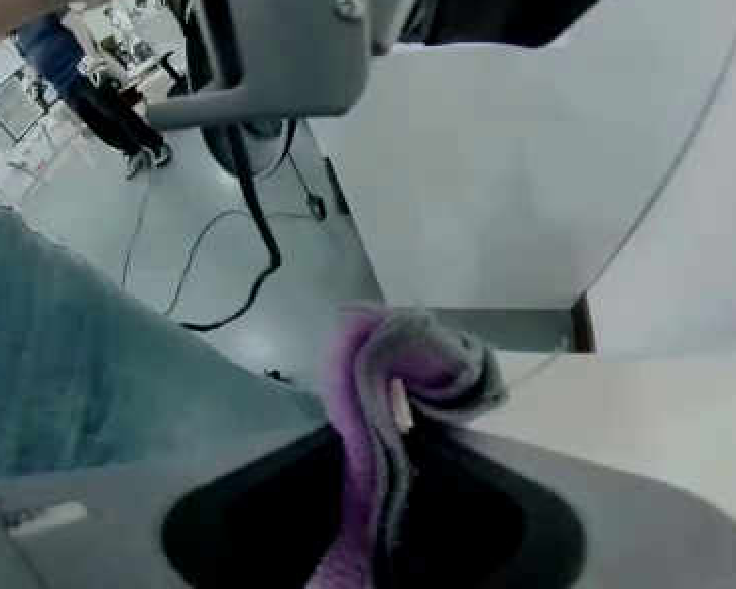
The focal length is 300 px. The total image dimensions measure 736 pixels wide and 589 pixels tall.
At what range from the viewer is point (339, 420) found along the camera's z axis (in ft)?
0.33

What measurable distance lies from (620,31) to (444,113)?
251 millimetres

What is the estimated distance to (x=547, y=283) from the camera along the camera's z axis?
0.71m

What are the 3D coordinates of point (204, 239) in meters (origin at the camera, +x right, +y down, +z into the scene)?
(-0.806, -0.262, 1.388)

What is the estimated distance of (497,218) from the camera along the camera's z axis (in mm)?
542

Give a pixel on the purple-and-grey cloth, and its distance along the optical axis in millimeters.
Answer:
(408, 354), 102 millimeters

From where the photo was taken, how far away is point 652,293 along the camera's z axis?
0.46 m

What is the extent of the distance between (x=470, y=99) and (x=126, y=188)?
244.6 cm

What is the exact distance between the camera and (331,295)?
42.28 inches

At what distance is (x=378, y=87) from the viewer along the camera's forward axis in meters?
0.36

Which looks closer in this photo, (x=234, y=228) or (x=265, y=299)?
(x=265, y=299)

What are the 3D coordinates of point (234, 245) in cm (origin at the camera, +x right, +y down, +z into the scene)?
(-60.5, -21.7, 131.2)

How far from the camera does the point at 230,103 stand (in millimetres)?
59

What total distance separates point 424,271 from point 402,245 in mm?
114

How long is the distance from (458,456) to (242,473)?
5.6 centimetres

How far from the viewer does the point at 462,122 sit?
1.248ft

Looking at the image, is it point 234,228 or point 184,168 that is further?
point 184,168

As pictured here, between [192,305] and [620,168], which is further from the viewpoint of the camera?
[192,305]
